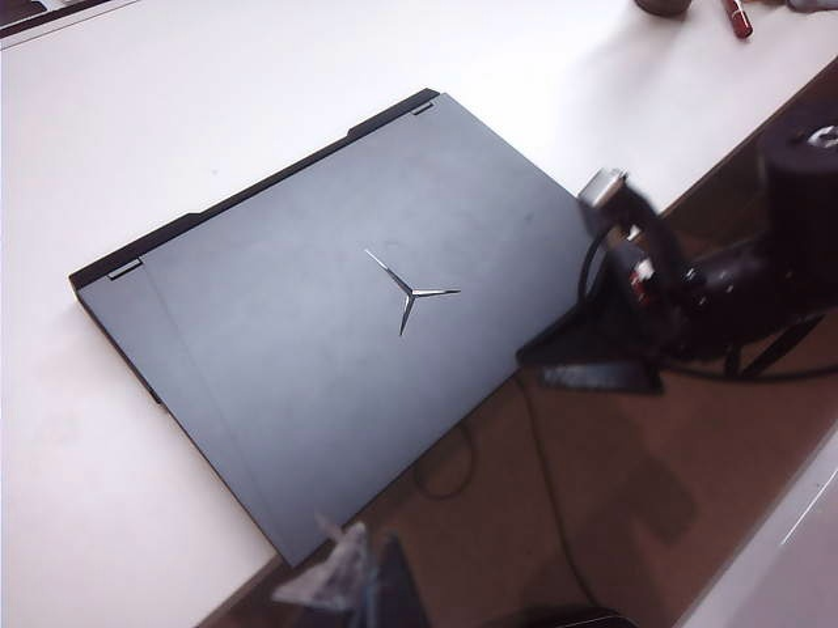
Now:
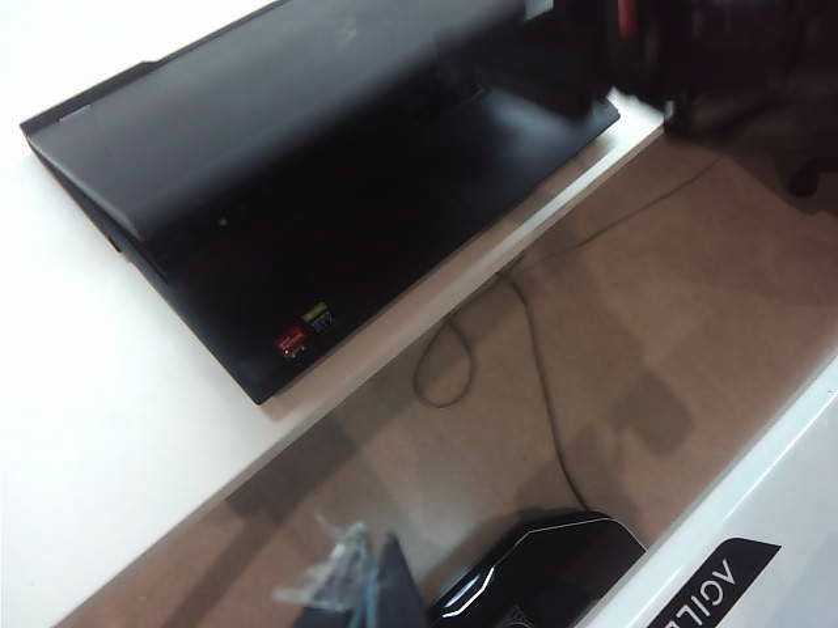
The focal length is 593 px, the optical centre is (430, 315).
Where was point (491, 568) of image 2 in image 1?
out of view
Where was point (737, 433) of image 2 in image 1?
[744, 518]
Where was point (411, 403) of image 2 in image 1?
[412, 496]
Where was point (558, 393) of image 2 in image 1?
[560, 480]
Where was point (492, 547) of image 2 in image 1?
out of view
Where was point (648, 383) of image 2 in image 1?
[650, 469]
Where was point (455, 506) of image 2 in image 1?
[459, 606]
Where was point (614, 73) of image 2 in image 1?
moved
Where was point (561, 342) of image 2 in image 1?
[560, 428]
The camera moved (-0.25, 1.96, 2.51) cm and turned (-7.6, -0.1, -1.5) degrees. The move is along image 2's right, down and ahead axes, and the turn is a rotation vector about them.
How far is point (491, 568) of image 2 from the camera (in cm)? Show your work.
Same point in image 1: out of view, so can't triangulate
Estimated depth ≈ 98.4 cm
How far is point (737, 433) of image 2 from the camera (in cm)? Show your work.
Same point in image 1: (744, 518)
Lens distortion: small
With the camera's turn undone = (744, 518) rotated by (7.6, 0.1, 1.5) degrees = (730, 441)
Shift in y = 441 − 433 = 8 px, too small to triangulate
Estimated depth ≈ 118.6 cm
